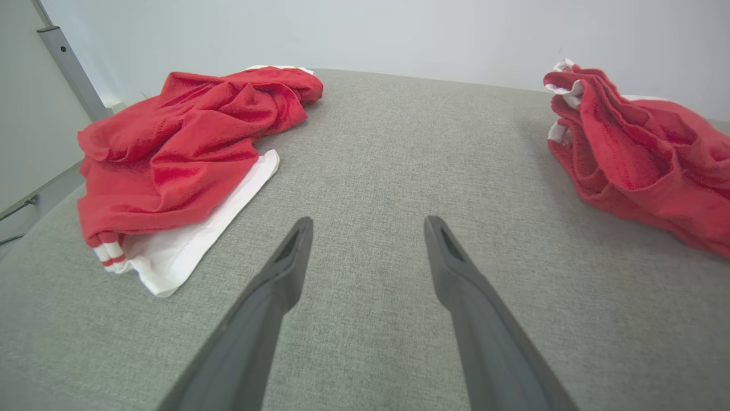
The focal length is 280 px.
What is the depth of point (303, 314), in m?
0.162
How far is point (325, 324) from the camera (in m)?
0.159
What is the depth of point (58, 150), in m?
0.637
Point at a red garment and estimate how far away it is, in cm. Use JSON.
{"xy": [171, 157], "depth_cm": 19.9}
